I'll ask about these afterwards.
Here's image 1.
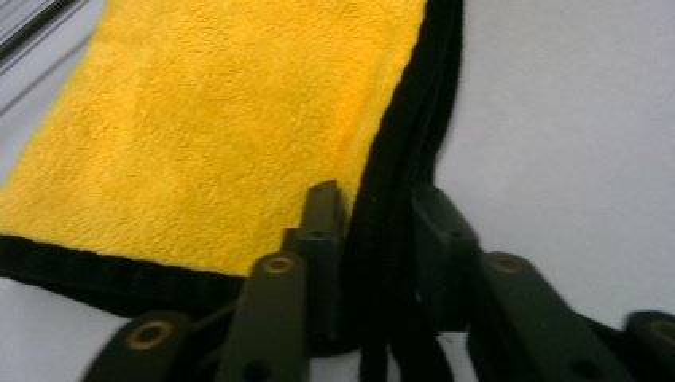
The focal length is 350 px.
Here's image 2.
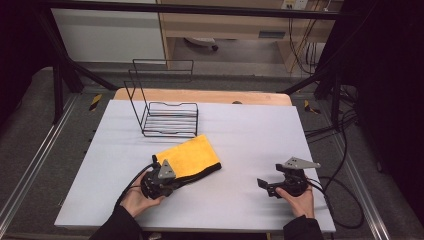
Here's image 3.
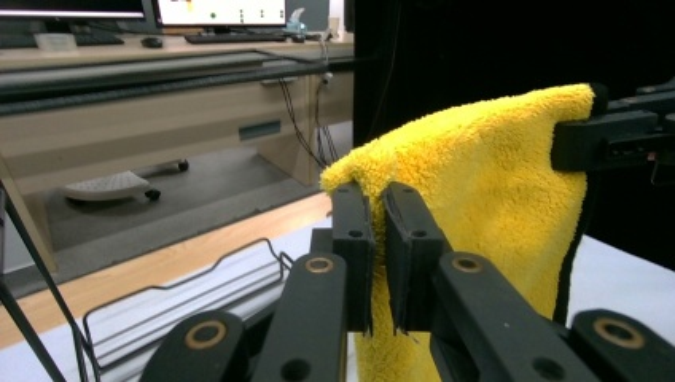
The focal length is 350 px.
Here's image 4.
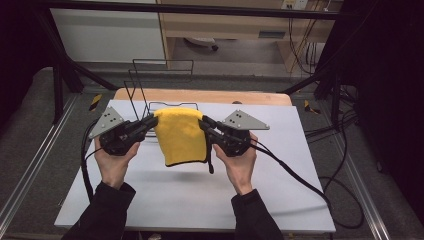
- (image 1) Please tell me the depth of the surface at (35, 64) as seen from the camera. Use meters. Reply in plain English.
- Roughly 0.159 meters from the viewpoint.
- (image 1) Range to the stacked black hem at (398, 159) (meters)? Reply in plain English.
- 0.097 meters.
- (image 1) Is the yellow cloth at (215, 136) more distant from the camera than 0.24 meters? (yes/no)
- No.
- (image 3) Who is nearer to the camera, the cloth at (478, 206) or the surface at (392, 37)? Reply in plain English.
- the cloth at (478, 206)
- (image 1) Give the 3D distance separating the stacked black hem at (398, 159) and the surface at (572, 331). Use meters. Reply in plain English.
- The distance is about 0.058 meters.
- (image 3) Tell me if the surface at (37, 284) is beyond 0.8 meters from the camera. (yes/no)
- Yes.
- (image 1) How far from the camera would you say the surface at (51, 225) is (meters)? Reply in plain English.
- The depth is 0.093 meters.
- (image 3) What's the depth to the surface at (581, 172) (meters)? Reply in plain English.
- Depth: 0.161 meters.
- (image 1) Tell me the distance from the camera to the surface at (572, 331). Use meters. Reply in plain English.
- 0.052 meters from the camera.
